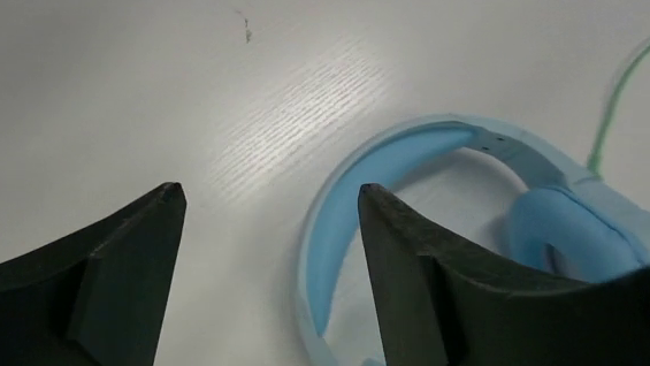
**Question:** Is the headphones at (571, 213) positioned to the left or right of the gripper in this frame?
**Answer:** Right, judging by the image.

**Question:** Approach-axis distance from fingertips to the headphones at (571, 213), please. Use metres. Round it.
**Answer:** 0.03 metres ahead.

